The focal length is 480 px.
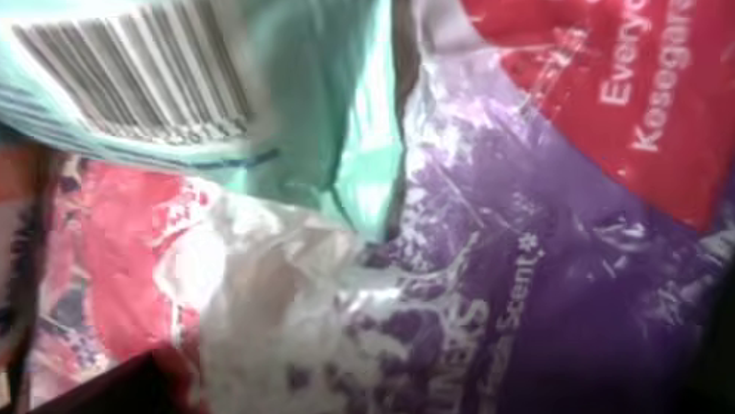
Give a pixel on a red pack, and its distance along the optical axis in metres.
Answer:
[108,256], 0.097 metres

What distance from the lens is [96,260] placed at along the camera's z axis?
0.324 feet

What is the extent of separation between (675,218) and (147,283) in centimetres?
9.1

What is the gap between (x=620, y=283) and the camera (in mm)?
67

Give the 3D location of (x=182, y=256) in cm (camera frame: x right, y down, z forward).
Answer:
(-3.4, 0.9, 9.1)

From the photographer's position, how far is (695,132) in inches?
2.54

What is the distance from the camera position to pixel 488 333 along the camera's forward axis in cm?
7.1

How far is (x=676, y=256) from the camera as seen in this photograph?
65mm

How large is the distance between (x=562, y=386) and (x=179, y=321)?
67 mm

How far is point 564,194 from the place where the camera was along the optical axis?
2.70 inches

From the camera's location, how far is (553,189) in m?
0.07

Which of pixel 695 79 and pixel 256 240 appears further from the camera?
pixel 256 240

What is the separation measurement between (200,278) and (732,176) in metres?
0.09

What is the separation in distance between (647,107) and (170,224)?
0.08 m

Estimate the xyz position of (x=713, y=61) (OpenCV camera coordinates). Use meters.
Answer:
(0.048, -0.020, 0.064)

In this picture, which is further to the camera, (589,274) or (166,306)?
(166,306)

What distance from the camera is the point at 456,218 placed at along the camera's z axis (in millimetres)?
72

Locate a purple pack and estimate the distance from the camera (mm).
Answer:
(552, 243), 69 mm

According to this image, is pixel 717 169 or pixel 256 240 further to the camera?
pixel 256 240

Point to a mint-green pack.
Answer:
(138, 67)
